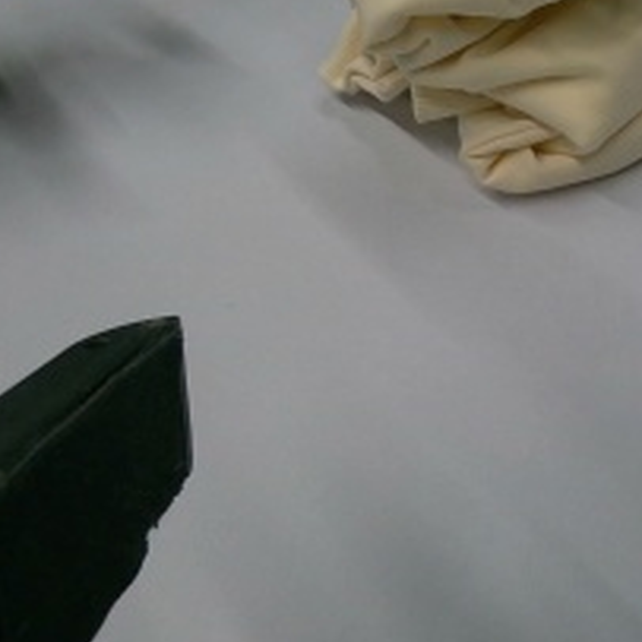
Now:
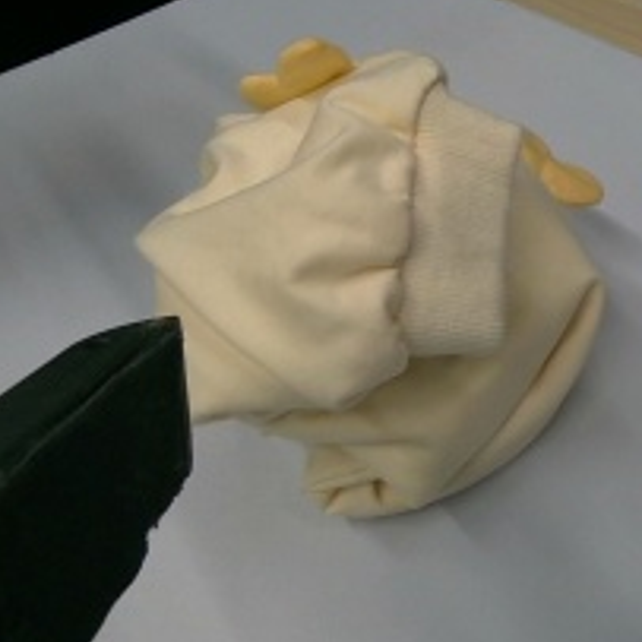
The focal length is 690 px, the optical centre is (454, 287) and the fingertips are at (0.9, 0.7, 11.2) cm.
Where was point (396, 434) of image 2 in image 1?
[571, 63]
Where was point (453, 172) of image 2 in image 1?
out of view
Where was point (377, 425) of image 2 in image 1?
[553, 54]
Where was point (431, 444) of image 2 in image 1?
[605, 75]
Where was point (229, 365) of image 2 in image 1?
out of view
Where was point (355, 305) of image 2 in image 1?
out of view
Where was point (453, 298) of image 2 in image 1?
out of view
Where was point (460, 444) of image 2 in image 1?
[629, 90]
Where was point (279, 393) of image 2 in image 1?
out of view
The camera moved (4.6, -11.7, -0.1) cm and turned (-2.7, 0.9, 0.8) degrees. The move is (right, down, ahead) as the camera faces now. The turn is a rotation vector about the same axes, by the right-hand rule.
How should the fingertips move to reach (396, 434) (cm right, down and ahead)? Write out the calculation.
Match in image 1: (571, 63)
Lens distortion: small
With the camera's turn undone = (571, 63) rotated by (2.7, -0.9, -0.8) degrees = (558, 26)
Shift in y = 26 − 434 = -408 px
Pixels from centre = 26 − 287 = -261 px
Depth = (focal length × move down − pixels from centre × move ahead) / shift = (690 × (-11.7) − (-261) × (-0.1)) / (-408) = (-8073 − 26.1) / (-408) = -8099.1 / (-408) = 19.9 cm
Right of the camera = (x − centre x) × depth / focal length = (396 − 454) × 19.9 / 690 = -1.7 cm
Down from the camera = (y − centre y) × depth / focal length = (434 − 287) × 19.9 / 690 = 4.2 cm
From the fingertips = (right, down, depth) − fingertips = (-1.7, 4.2, 19.9) − (0.9, 0.7, 11.2) = (-2.6, 3.5, 8.7) cm
Is that point where the fingertips would close? no
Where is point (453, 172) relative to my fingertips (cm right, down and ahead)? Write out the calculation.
Match in image 1: out of view, so can't triangulate
Depth by eye ≈ 18.8 cm
Right of the camera = (x − centre x) × depth / focal length = (453 − 454) × 18.8 / 690 = 0.0 cm
Down from the camera = (y − centre y) × depth / focal length = (172 − 287) × 18.8 / 690 = -3.1 cm
From the fingertips = (right, down, depth) − fingertips = (0.0, -3.1, 18.8) − (0.9, 0.7, 11.2) = (-0.9, -3.8, 7.6) cm
Is that point where the fingertips would close? no
